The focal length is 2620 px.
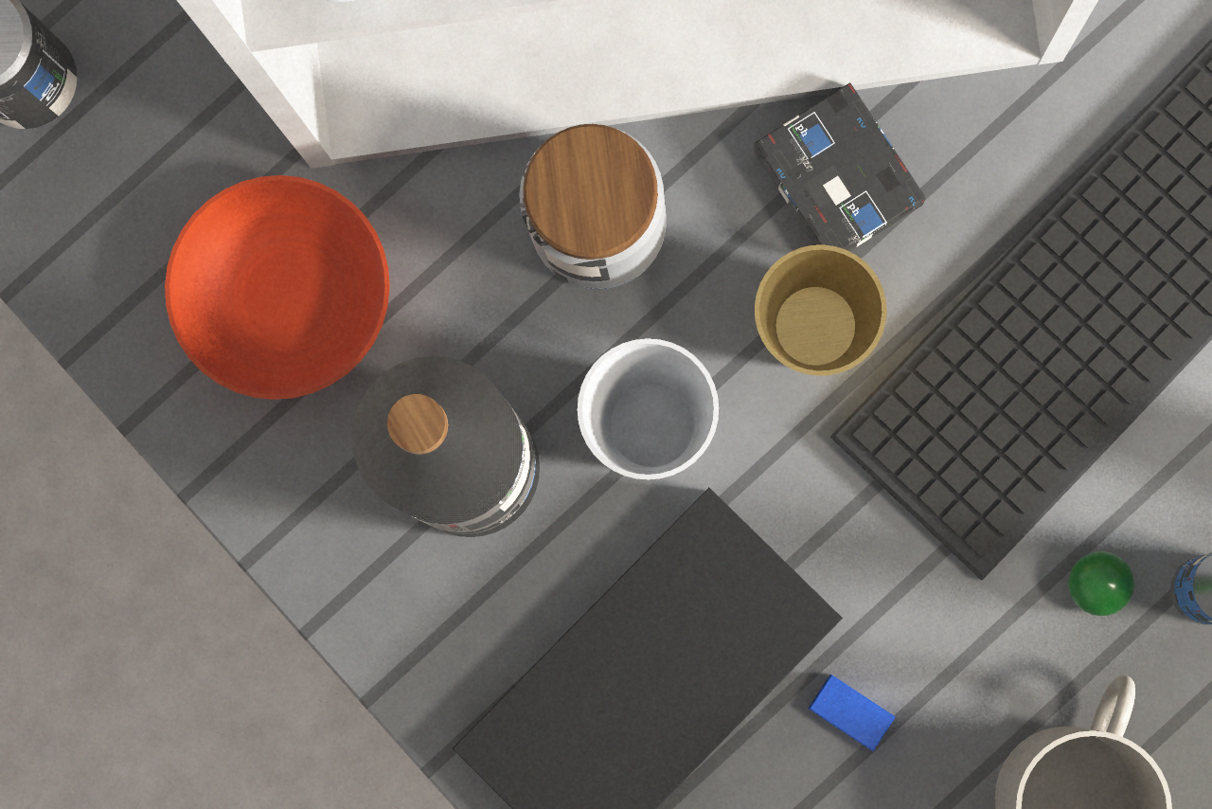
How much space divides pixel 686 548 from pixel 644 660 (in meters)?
0.074

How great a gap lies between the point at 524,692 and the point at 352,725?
37.40 inches

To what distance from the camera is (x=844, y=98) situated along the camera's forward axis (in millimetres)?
1646

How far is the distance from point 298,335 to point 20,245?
7.53 inches

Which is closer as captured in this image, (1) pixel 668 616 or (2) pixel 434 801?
(1) pixel 668 616

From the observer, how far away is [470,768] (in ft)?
5.390

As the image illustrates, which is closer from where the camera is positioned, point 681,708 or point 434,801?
point 681,708

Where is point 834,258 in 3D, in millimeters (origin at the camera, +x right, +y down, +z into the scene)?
(139, -89, 1599)

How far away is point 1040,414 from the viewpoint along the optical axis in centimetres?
163.7

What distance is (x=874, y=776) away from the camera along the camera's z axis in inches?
64.28

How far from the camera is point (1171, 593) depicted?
163.3 centimetres

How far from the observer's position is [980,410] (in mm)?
1636

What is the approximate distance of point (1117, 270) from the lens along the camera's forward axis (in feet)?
5.392

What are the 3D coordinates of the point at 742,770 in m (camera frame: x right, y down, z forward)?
(0.085, 0.228, 1.636)

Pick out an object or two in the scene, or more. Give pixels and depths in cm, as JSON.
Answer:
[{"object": "cup", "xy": [820, 310], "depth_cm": 165.9}]

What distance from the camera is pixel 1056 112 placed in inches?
65.72

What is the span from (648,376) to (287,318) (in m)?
0.235
